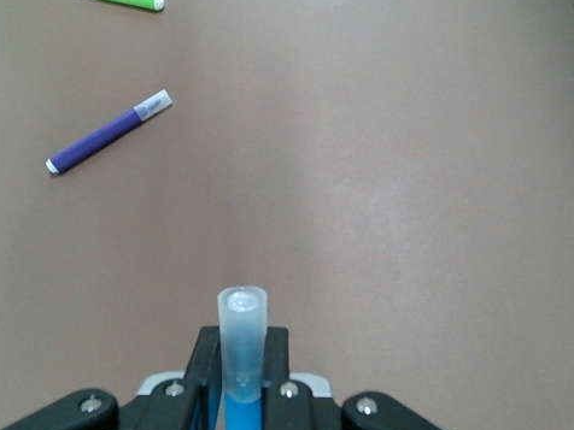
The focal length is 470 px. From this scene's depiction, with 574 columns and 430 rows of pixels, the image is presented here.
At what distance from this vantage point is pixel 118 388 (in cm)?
34.1

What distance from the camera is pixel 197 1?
0.514 m

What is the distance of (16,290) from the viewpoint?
38.5 centimetres

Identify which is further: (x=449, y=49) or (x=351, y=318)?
(x=449, y=49)

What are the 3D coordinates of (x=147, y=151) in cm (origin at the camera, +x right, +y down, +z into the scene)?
(-13.0, -6.0, 43.0)

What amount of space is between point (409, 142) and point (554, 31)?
7.34 inches

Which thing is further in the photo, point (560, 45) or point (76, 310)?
point (560, 45)

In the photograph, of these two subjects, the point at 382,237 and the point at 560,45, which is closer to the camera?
the point at 382,237

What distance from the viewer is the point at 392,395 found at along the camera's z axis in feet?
1.039

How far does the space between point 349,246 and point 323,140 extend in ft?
0.336

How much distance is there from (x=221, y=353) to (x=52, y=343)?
0.272m

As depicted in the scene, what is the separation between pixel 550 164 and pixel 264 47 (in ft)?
0.933

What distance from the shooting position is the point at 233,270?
1.210 ft

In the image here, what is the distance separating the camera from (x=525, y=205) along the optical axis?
361 mm

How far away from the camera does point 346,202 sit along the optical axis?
0.382 metres

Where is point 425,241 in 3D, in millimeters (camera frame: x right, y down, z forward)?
(105, 20, 359)

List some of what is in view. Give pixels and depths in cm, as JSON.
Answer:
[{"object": "blue marker", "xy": [241, 410], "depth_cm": 14.9}]

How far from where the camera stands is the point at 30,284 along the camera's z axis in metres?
0.385
